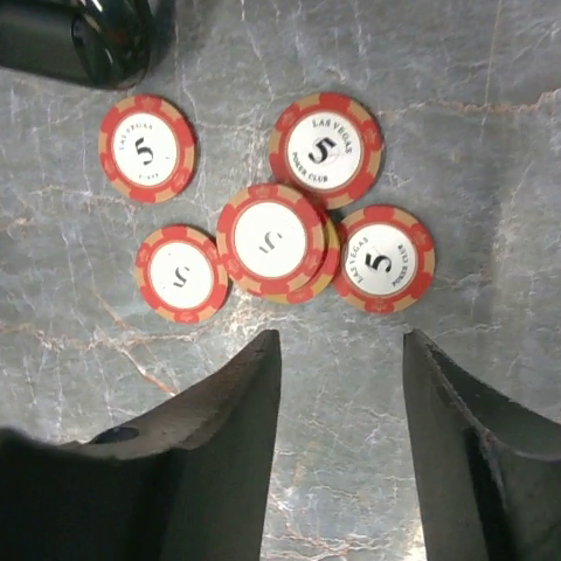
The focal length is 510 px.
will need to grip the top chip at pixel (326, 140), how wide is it 1.6in
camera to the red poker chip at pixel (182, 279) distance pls 7.9in
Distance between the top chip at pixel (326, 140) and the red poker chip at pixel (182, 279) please 3.1in
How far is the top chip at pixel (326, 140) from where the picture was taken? 6.9in
